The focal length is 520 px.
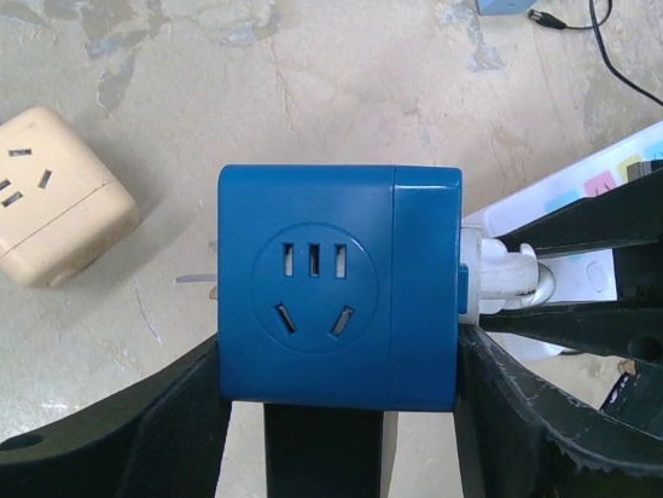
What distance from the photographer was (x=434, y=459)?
323mm

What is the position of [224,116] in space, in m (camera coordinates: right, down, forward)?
(-0.061, -0.076, 0.304)

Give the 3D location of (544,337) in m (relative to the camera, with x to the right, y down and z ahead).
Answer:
(0.070, 0.029, 0.166)

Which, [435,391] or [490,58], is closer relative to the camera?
[435,391]

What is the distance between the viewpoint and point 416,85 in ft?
1.13

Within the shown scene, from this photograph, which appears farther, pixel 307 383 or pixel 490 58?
pixel 490 58

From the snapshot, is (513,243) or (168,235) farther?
(168,235)

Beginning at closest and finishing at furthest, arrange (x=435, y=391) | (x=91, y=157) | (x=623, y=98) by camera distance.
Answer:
(x=435, y=391) < (x=91, y=157) < (x=623, y=98)

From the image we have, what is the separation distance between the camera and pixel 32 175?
0.22 m

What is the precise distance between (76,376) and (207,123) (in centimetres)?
14.9

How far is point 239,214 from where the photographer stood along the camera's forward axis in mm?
125

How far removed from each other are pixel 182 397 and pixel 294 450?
5.1 cm

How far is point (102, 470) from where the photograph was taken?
2.78 inches

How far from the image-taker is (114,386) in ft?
0.90

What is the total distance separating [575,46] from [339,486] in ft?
1.28

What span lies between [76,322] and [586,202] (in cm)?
24.2

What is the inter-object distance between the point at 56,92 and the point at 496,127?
0.27 meters

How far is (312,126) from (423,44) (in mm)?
104

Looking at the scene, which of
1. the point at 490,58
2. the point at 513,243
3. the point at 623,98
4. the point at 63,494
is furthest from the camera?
the point at 623,98

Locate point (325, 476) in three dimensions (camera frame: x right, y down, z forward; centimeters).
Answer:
(-0.1, 6.3, 14.4)

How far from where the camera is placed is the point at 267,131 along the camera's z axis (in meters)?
0.31

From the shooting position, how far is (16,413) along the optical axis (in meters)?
0.26

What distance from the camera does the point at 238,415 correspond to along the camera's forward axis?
0.951 ft
